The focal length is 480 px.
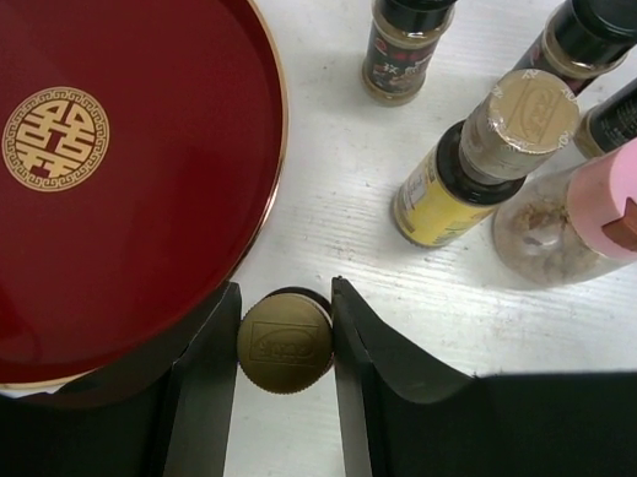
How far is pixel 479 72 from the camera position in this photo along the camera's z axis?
310 mm

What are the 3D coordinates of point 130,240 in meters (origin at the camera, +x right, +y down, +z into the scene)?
(-0.114, 0.001, 0.289)

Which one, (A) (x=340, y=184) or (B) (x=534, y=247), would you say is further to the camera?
(A) (x=340, y=184)

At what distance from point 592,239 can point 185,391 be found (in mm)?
190

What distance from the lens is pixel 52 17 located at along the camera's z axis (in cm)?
31.5

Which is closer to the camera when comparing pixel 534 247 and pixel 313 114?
pixel 534 247

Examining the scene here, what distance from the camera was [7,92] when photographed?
0.305 meters

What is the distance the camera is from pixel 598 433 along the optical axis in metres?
0.032

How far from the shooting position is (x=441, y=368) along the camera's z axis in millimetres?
82

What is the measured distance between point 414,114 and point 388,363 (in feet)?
0.814

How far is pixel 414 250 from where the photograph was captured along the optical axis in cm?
29.2

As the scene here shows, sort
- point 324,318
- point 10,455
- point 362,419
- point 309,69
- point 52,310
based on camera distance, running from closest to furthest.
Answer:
point 10,455 < point 362,419 < point 324,318 < point 52,310 < point 309,69

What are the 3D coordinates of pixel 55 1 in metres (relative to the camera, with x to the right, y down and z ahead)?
(-0.179, -0.162, 0.317)

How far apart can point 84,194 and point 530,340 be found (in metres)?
0.282

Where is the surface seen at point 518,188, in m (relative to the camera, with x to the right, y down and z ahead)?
(0.078, -0.020, 0.190)

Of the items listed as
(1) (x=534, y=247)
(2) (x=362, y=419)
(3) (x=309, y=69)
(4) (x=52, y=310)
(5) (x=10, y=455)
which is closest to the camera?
(5) (x=10, y=455)

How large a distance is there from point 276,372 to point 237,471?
6.83 inches

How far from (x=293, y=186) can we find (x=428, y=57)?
0.107 meters

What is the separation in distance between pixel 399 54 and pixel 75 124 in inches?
8.10

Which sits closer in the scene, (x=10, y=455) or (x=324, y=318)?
(x=10, y=455)

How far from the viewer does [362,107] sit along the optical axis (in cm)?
30.6

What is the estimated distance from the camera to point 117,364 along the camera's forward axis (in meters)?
0.084

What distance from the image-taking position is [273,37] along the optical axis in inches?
11.27
